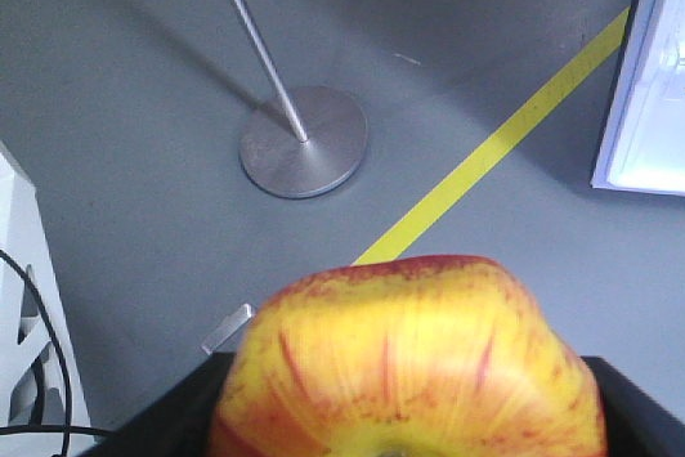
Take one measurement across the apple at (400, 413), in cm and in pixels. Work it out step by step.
Real size ≈ 5.9 cm
Endpoints: (214, 413), (601, 413)
Size in the image = 601 − 214 = 387 px
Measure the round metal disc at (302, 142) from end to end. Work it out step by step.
Real size ≈ 27.7 cm
Endpoints: (241, 142), (366, 142)
Size in the image = 366 − 241 = 125 px
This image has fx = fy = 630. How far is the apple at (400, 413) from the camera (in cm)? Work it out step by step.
Distance = focal length × real size ÷ size in the image = 630 × 5.9 ÷ 387 = 9.6 cm
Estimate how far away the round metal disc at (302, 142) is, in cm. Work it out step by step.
Distance = focal length × real size ÷ size in the image = 630 × 27.7 ÷ 125 = 139.6 cm
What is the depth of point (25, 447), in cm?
51.9
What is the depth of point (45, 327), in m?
0.579
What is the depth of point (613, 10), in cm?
144.2
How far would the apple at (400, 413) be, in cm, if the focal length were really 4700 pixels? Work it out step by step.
Distance = focal length × real size ÷ size in the image = 4700 × 5.9 ÷ 387 = 71.7 cm
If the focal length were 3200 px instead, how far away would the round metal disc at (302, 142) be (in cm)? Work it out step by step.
Distance = focal length × real size ÷ size in the image = 3200 × 27.7 ÷ 125 = 709.1 cm
